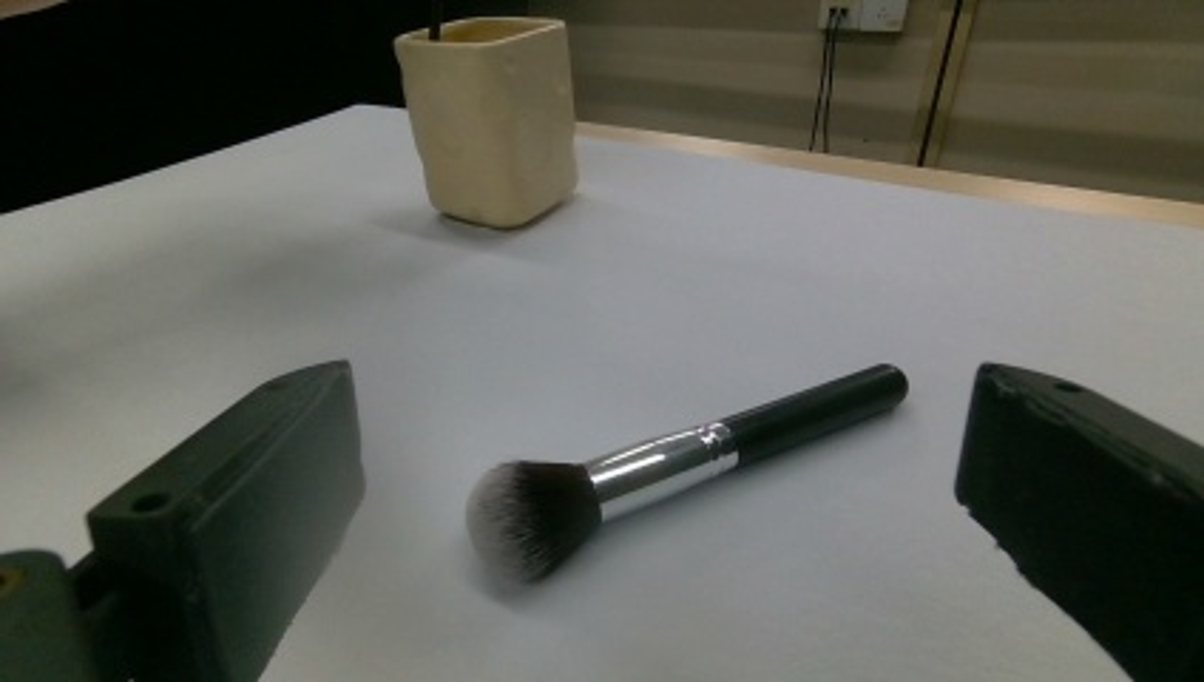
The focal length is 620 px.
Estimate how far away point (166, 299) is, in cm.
33.6
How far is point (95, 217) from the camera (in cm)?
44.6
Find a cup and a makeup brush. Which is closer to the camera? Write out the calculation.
Cup: at (486, 78), depth ≈ 32.5 cm
Makeup brush: at (540, 504), depth ≈ 17.9 cm
Comparison: 17.9 < 32.5
Answer: makeup brush
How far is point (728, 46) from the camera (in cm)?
145.8
